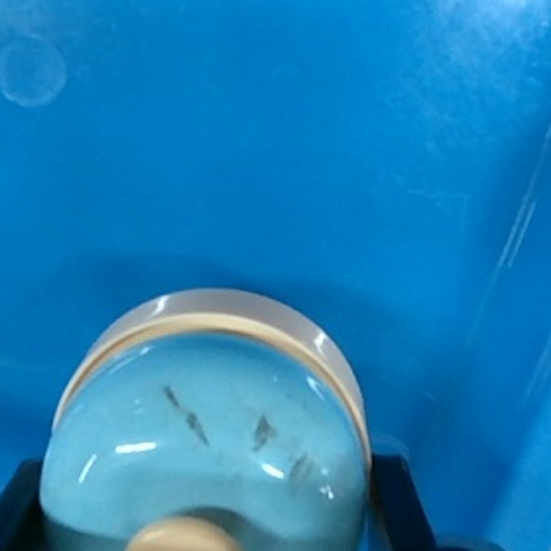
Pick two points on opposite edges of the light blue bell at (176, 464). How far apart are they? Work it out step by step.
Real size ≈ 5.7 cm
Edges: (51, 435), (367, 510)
Size in the image = √((367 − 51)² + (510 − 435)²) = 325 px
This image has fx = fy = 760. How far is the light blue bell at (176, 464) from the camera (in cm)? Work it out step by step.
Distance = focal length × real size / size in the image = 760 × 5.7 / 325 = 13.3 cm
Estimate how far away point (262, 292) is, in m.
0.179
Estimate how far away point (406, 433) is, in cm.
18.4
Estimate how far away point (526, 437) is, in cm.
15.2
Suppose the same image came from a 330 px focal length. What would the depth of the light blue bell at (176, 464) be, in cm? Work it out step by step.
Distance = focal length × real size / size in the image = 330 × 5.7 / 325 = 5.8 cm
